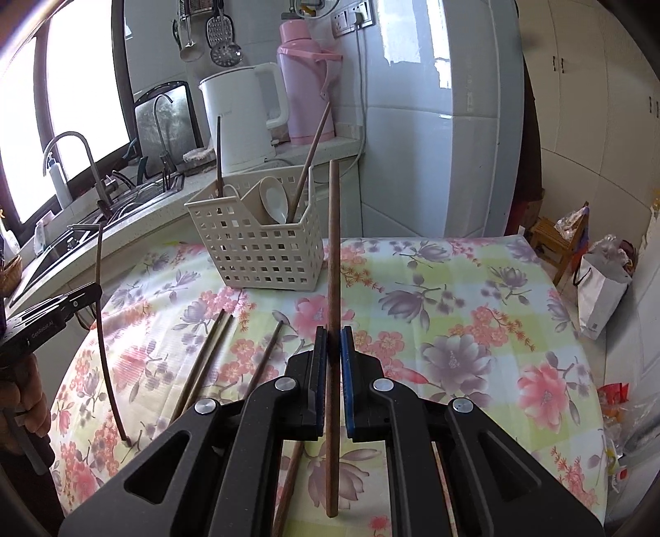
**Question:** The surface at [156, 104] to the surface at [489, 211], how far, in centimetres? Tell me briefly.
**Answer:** About 114.5 cm, straight-line.

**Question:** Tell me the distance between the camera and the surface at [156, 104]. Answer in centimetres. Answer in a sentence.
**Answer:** It's roughly 59.7 cm from the lens.

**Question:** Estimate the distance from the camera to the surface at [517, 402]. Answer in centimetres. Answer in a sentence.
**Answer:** The surface at [517, 402] sits about 18.2 cm away.

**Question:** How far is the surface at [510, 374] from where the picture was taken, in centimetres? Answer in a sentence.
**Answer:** The surface at [510, 374] sits about 20.8 cm away.

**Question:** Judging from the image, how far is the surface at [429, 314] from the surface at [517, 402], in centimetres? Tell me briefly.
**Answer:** Best guess: 15.2 cm.

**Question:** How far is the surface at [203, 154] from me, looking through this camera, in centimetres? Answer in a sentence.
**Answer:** The depth is 58.8 cm.

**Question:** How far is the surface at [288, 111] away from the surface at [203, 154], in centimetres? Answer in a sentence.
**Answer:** The distance is about 27.0 cm.

